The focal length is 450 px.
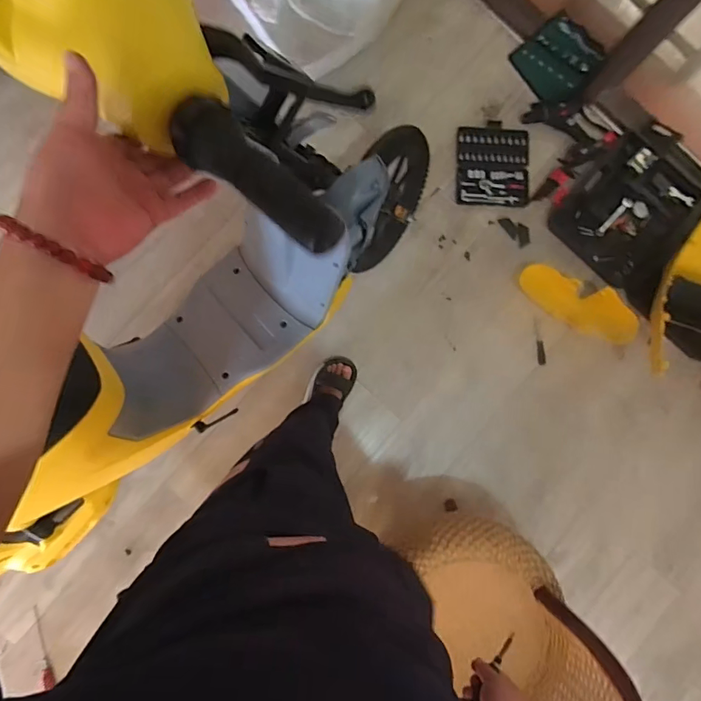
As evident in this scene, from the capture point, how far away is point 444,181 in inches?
54.21

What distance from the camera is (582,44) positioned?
135.1 centimetres

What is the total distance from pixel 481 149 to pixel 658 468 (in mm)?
1131

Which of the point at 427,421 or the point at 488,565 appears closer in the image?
the point at 488,565

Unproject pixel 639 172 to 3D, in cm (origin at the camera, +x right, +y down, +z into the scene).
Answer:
(86.7, -53.3, 135.2)

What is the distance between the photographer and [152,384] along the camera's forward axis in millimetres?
940

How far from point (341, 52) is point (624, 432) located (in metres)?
1.418

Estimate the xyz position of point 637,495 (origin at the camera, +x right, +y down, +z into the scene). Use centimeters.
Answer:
(90.2, 45.5, 141.6)

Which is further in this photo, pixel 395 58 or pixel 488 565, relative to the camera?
pixel 395 58

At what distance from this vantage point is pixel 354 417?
1.382 meters

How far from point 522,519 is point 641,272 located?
2.960 feet

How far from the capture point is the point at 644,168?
53.19 inches

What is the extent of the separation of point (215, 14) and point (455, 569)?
172.8cm

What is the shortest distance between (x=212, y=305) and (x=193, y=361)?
151mm

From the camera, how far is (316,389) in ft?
4.237

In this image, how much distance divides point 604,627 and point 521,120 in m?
1.602

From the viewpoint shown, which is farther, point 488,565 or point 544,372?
point 544,372

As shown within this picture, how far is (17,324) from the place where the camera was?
29.9 centimetres

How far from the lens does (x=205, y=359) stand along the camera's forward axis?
1.046 metres

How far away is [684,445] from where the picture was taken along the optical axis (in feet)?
4.497

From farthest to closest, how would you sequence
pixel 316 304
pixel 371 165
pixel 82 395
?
1. pixel 316 304
2. pixel 371 165
3. pixel 82 395

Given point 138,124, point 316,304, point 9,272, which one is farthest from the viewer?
point 316,304

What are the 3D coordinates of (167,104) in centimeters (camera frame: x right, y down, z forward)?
(-13.2, -17.7, 32.5)
